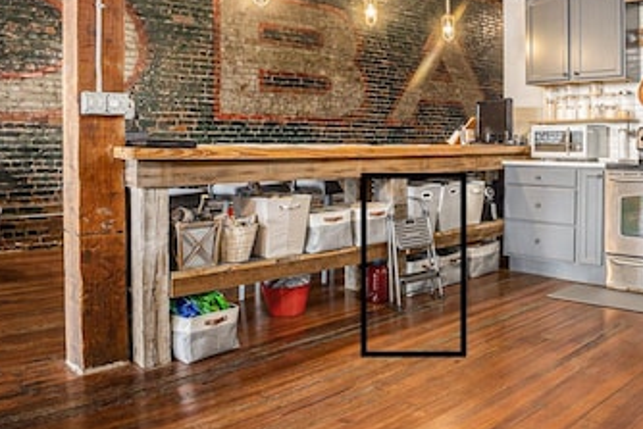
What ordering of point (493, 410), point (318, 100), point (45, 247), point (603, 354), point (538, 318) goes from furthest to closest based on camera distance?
1. point (318, 100)
2. point (45, 247)
3. point (538, 318)
4. point (603, 354)
5. point (493, 410)

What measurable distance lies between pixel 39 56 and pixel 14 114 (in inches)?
23.7

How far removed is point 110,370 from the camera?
378 centimetres

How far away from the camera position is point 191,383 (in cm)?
351

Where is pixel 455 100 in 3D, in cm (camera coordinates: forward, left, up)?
(1053, -222, 189)

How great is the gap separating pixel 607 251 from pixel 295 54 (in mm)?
4736

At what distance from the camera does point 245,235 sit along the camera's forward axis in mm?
4110

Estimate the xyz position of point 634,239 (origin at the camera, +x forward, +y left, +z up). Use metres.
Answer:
(4.85, -2.45, -0.21)

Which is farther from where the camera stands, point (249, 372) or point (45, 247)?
point (45, 247)

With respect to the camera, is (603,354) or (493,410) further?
(603,354)

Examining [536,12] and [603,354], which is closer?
[603,354]

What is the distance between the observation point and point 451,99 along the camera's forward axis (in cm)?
1046

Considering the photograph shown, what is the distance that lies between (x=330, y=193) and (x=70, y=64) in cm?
217

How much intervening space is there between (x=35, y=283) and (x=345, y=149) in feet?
9.52

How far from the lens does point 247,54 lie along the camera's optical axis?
7826mm

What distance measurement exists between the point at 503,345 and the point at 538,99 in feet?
11.0

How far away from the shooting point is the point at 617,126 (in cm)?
565

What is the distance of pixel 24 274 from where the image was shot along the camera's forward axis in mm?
6160

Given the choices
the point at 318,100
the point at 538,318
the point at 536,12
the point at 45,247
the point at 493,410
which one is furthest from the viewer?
the point at 318,100

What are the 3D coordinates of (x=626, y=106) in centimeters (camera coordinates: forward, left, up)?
(559, -281, 98)

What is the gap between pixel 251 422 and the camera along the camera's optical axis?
119 inches

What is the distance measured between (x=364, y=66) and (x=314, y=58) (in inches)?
36.0

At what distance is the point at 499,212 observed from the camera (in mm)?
6099
